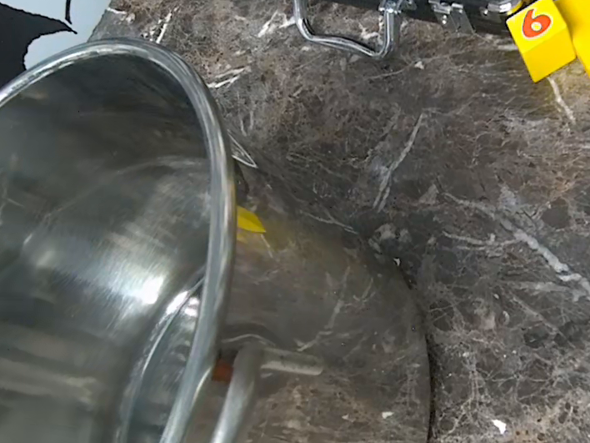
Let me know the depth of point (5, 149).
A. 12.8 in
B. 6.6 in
A.
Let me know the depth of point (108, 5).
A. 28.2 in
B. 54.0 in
A.
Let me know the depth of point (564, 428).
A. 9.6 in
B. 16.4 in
A.
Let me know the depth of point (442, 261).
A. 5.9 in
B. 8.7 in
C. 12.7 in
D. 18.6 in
C.
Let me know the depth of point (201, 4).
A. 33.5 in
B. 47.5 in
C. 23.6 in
C.
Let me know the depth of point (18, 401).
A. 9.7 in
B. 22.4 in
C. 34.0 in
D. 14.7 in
D.
